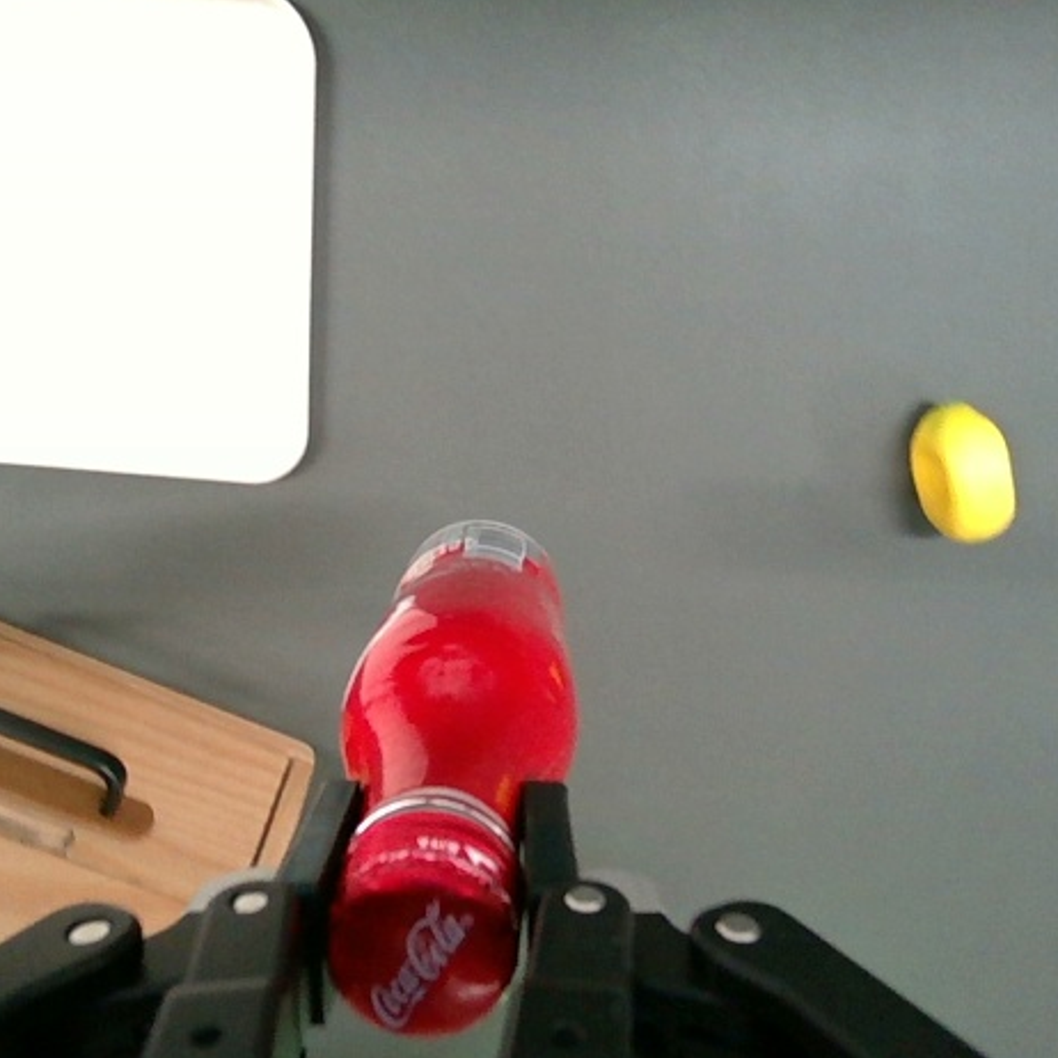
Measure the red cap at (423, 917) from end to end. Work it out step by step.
Actual span ≈ 3.3 cm
Edge pixels: (423, 791), (423, 1033)
Span in the image = 1033 - 791 = 242 px
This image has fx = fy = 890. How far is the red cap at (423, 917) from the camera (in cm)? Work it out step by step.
Depth = focal length · actual span / span in the image = 890 · 3.3 / 242 = 12.1 cm
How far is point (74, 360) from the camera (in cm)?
51.2
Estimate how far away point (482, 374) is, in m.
0.521
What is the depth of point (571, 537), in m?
0.560
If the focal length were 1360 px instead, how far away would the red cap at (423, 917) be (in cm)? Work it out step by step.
Depth = focal length · actual span / span in the image = 1360 · 3.3 / 242 = 18.5 cm
